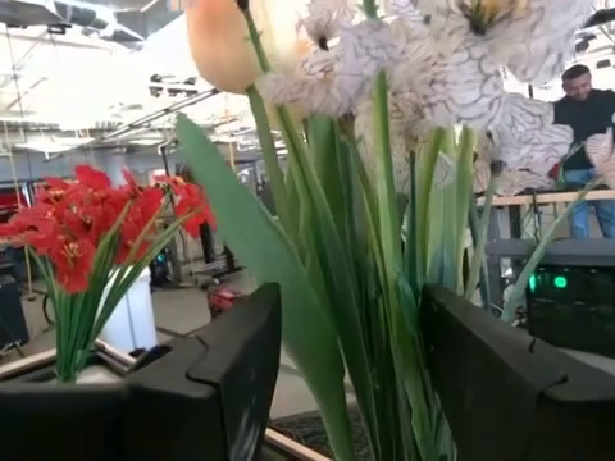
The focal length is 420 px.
Prompt: How far is the green stems at <379, 268> from me, looking through this camera in cm? Digits only.
Response: 11.1

Prompt: What's the as-the-crow-flies distance from the green stems at <379, 268> to the spot at <387, 126> in cm? Digits only.
Response: 3.7

Prompt: what depth is the spot at <604, 300> at
In cm, please. Digits only.
Response: 196.2

